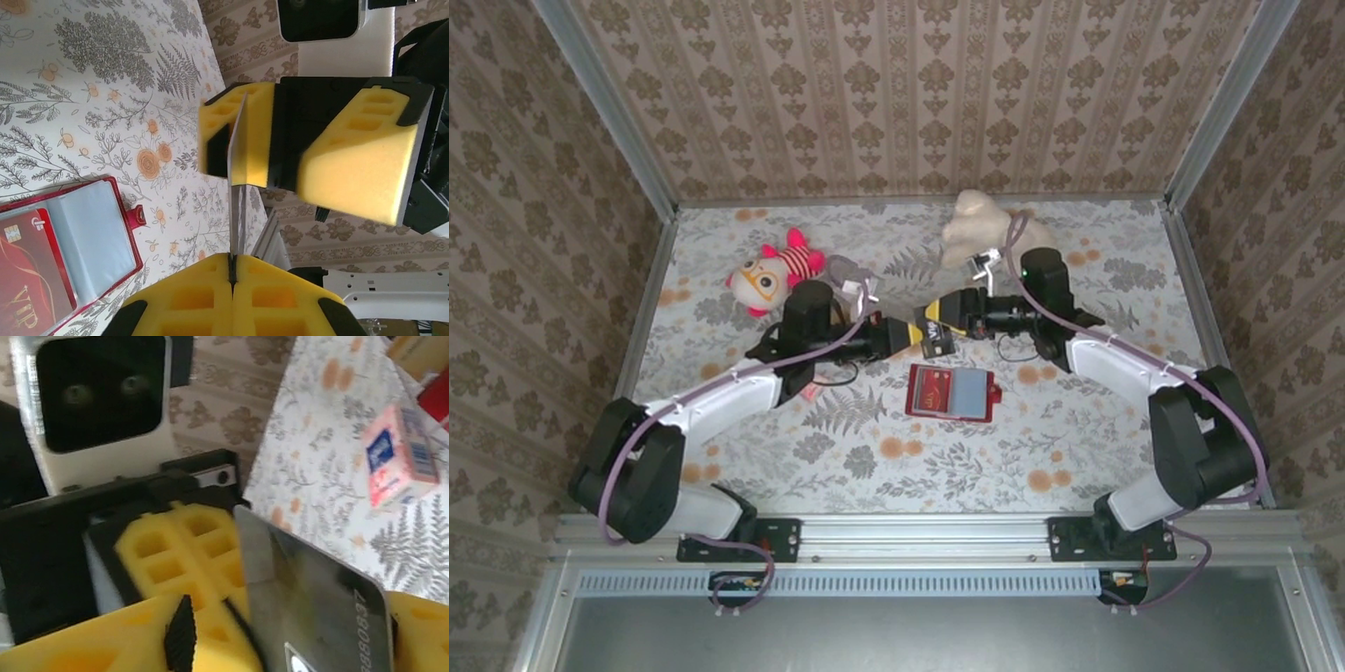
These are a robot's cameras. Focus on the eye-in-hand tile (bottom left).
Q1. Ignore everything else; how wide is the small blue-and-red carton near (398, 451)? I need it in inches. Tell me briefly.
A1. 1.9in or so.

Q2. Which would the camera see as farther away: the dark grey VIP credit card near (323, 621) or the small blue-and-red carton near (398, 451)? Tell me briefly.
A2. the small blue-and-red carton

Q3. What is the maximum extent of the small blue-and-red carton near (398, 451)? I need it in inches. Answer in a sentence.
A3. I'd put the small blue-and-red carton near (398, 451) at 3.1in.

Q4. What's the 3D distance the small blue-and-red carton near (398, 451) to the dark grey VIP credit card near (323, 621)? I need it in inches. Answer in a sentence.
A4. I get 11.0in.

